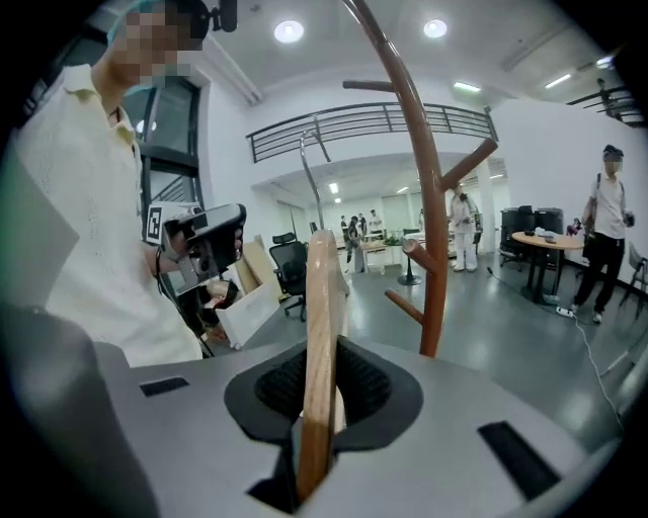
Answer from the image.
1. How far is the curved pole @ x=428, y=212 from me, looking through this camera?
0.19 m
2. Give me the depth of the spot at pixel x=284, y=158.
2.91 m
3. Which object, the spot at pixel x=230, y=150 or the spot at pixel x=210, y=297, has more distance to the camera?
the spot at pixel x=230, y=150
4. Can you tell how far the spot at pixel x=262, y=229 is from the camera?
3.47 m
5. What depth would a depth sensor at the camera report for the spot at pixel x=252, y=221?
3.04 m
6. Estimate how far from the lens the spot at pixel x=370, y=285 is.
2.84 m
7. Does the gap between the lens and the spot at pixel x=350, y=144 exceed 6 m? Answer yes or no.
no
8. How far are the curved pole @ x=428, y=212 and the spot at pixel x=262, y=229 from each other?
3.77 m
